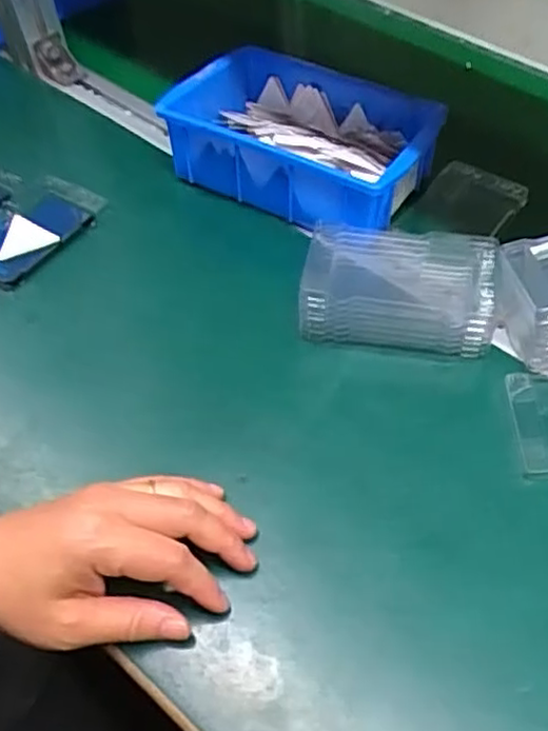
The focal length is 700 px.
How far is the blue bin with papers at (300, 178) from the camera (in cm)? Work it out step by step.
Opposite edges: (157, 102), (420, 184)
Actual size ≈ 22.4 cm
Apparent size = √((420 − 157)² + (184 − 102)²) = 275 px
Depth = focal length × actual size ÷ apparent size = 700 × 22.4 ÷ 275 = 57.0 cm
